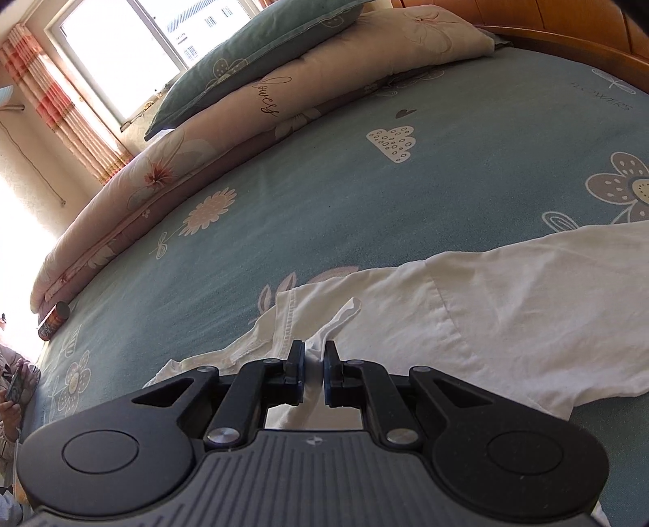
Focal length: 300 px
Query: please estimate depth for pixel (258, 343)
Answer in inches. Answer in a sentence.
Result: The camera is 11.3 inches from pixel (258, 343).
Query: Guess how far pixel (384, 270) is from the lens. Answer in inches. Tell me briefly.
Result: Close to 10.3 inches.
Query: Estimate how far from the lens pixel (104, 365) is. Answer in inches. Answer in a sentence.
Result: It's about 16.8 inches away.
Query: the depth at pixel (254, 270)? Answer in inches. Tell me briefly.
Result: Depth: 14.5 inches.
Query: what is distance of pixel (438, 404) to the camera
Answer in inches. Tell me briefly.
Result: 2.6 inches, roughly.
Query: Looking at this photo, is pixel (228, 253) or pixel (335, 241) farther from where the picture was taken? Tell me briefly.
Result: pixel (228, 253)
